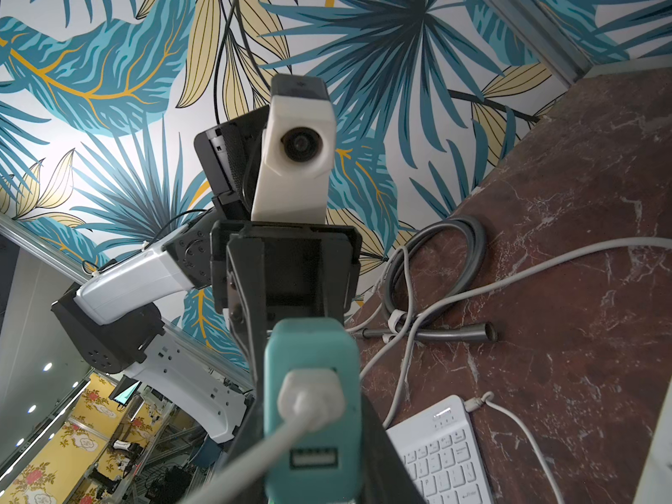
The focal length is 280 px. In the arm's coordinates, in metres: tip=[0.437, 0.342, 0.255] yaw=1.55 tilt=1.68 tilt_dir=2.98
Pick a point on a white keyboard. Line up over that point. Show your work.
White keyboard: at (442, 454)
Going straight down, the gripper lands: below the picture
Gap right in the picture: about -0.070 m
Gap up in the picture: about 0.157 m
Picture right, in the arm's axes = (cos(yaw), sin(yaw)) = (cos(1.55), sin(1.55)) = (0.021, 1.000)
Picture up, in the arm's axes = (-sin(yaw), cos(yaw)) = (-1.000, 0.021)
Move = gap right * picture right + gap up * picture up = -0.070 * (0.021, 1.000) + 0.157 * (-1.000, 0.021) = (-0.158, -0.067) m
Goal = tip + move = (0.437, 0.342) + (-0.158, -0.067) = (0.279, 0.275) m
Distance to move = sqrt((-0.158)^2 + (-0.067)^2) = 0.172 m
Lined up before moving (within 0.02 m)? 0.172 >= 0.02, so no
